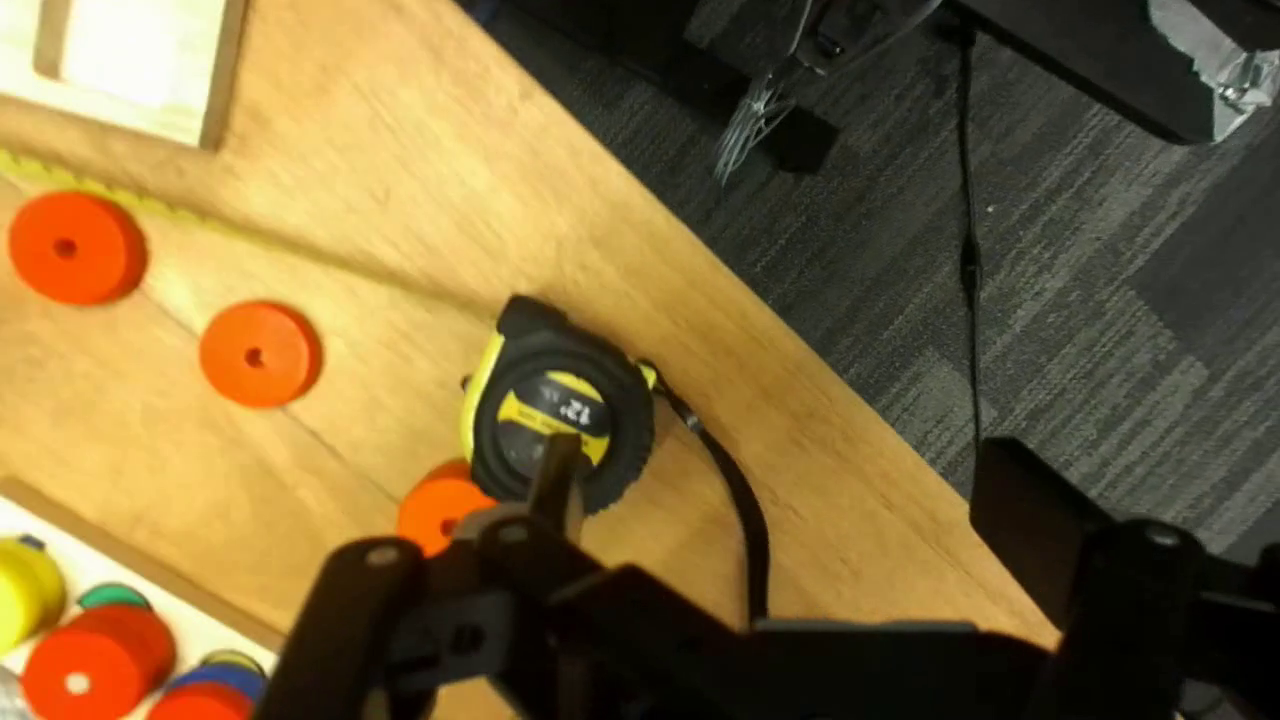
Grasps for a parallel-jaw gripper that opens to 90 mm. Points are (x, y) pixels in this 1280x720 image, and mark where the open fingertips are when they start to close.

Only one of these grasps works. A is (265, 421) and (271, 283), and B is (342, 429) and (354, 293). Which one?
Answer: A

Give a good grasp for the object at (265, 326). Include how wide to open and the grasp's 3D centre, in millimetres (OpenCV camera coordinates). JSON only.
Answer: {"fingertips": [[232, 272], [296, 431]], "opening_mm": 58, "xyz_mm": [-130, -4, 252]}

